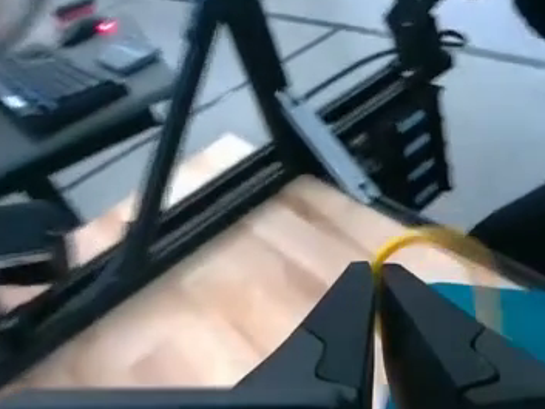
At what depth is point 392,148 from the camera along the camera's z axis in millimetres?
661

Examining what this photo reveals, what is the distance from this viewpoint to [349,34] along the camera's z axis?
294.9cm

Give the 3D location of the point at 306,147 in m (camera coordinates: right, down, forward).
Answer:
(0.040, -0.065, 0.571)

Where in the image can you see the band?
[408, 241]

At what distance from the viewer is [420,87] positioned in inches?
25.53

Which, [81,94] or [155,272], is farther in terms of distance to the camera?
[81,94]

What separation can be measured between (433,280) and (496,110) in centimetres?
176.4

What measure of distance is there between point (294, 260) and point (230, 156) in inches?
8.93

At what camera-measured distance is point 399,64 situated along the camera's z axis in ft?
2.22

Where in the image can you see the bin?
[536,335]

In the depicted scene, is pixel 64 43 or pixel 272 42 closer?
pixel 272 42

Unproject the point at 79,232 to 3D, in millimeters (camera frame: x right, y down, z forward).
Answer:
(-234, 34, 645)

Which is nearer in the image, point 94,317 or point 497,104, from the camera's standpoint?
point 94,317

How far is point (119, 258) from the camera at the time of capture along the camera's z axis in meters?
0.52

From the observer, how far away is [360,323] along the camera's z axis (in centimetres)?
7.4

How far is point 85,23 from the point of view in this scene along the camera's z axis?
1124 mm

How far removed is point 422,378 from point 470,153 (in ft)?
6.12

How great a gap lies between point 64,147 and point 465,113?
1676mm

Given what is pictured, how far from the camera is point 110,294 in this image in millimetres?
522
